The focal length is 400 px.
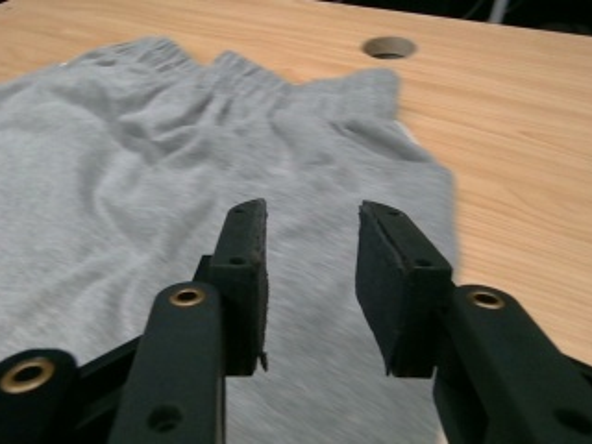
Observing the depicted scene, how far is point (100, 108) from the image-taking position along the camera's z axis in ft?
1.068

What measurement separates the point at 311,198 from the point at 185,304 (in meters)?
0.185

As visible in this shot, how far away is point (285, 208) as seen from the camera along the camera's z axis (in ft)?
0.797

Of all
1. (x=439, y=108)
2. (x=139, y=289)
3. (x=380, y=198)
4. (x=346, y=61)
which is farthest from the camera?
(x=346, y=61)

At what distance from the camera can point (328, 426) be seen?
161 mm

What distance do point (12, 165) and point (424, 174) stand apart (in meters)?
0.290

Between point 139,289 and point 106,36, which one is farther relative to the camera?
point 106,36

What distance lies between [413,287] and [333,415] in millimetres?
112

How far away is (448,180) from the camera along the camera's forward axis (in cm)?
24.6

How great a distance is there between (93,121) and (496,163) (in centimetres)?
29.7

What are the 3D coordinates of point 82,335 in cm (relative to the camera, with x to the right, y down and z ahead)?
(-10.4, 5.5, 19.1)

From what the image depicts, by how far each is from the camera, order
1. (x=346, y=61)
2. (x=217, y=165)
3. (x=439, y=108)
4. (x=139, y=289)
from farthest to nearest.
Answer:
(x=346, y=61), (x=439, y=108), (x=217, y=165), (x=139, y=289)

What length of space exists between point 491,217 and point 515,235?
1.6 centimetres

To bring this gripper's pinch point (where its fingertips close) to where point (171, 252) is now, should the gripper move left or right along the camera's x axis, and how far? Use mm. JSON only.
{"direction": "left", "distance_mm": 75}

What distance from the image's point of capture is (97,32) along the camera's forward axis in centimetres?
44.7

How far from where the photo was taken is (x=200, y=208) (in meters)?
0.247

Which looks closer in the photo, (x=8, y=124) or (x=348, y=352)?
(x=348, y=352)

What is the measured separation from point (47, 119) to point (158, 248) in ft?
0.608

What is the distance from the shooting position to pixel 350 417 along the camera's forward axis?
0.534 ft

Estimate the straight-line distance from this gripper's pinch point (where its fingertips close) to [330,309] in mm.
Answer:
91

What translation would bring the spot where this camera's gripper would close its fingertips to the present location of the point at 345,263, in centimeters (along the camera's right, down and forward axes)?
(2.1, 1.6, 10.1)

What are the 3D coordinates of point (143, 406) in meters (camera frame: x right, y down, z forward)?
(-0.018, 0.022, 0.047)

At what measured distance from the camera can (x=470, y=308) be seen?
0.068 meters

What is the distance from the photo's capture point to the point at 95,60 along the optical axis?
0.382 meters

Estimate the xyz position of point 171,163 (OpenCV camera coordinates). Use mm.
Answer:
(-86, -40, 273)

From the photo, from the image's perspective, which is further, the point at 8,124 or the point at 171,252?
the point at 8,124

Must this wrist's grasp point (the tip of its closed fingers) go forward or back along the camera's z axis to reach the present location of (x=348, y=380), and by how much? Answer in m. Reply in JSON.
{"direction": "forward", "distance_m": 0.060}
